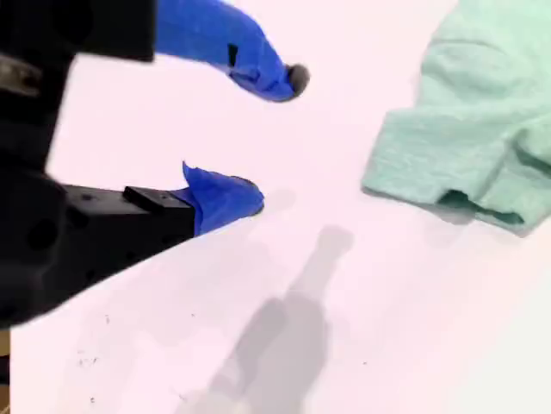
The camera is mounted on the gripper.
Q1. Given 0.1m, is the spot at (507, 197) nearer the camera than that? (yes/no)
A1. no

